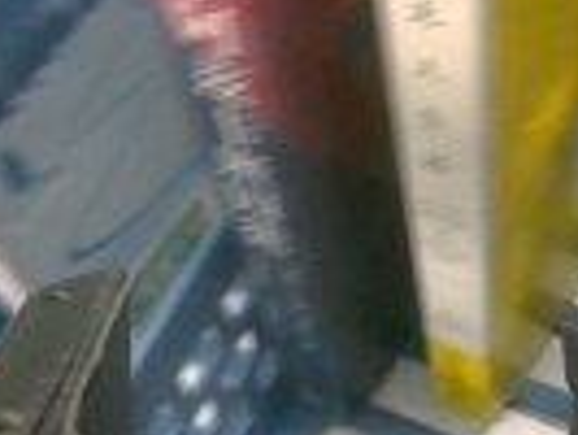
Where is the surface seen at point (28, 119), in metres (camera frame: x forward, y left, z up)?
(0.183, 0.051, 0.019)

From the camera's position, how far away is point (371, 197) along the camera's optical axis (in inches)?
6.73

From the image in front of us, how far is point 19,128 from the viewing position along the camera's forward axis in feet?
0.595

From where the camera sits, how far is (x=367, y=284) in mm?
192

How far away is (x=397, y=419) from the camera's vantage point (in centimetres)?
23.5

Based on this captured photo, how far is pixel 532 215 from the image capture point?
17.6 centimetres

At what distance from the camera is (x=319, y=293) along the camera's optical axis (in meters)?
0.177

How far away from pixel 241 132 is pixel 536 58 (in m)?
0.045

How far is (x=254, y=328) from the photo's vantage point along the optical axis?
19.8cm

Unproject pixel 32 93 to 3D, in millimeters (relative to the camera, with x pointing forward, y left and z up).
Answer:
(182, 49, 24)

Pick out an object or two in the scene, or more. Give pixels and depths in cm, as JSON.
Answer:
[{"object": "standing books", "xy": [436, 80], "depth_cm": 13.2}]

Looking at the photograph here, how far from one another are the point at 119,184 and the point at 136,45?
3.2 centimetres

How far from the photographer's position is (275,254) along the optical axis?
16.5 centimetres

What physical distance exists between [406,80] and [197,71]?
2.9 cm
